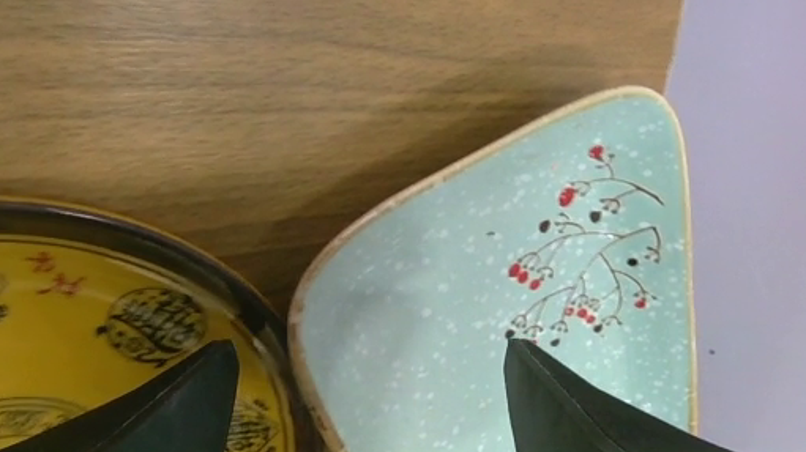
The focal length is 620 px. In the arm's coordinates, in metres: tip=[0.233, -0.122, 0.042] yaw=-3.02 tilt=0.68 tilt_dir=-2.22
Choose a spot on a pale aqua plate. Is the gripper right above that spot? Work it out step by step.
Pale aqua plate: at (551, 238)
Spot straight below the gripper: (343, 333)
Offset right in the picture ≈ 0.077 m
Offset up in the picture ≈ 0.010 m
Picture right, in the arm's axes = (cos(yaw), sin(yaw)) = (cos(-3.02), sin(-3.02)) = (-0.993, -0.121)
Picture up, in the arm's axes = (-sin(yaw), cos(yaw)) = (0.121, -0.993)
Move = offset right × picture right + offset up × picture up = 0.077 × (-0.993, -0.121) + 0.010 × (0.121, -0.993) = (-0.075, -0.019) m
Target = tip + move = (0.233, -0.122) + (-0.075, -0.019) = (0.158, -0.141) m
Distance to move = √((-0.075)² + (-0.019)²) = 0.077 m
Lined up (within 0.02 m)? 0.077 ≥ 0.02, so no
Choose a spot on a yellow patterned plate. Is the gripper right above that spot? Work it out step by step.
Yellow patterned plate: at (29, 311)
Spot straight below the gripper: (343, 333)
Offset right in the picture ≈ -0.067 m
Offset up in the picture ≈ 0.017 m
Picture right, in the arm's axes = (cos(yaw), sin(yaw)) = (cos(-3.02), sin(-3.02)) = (-0.993, -0.121)
Picture up, in the arm's axes = (-sin(yaw), cos(yaw)) = (0.121, -0.993)
Move = offset right × picture right + offset up × picture up = -0.067 × (-0.993, -0.121) + 0.017 × (0.121, -0.993) = (0.069, -0.009) m
Target = tip + move = (0.233, -0.122) + (0.069, -0.009) = (0.302, -0.131) m
Distance to move = √(0.069² + (-0.009)²) = 0.070 m
Lined up (within 0.02 m)? 0.070 ≥ 0.02, so no
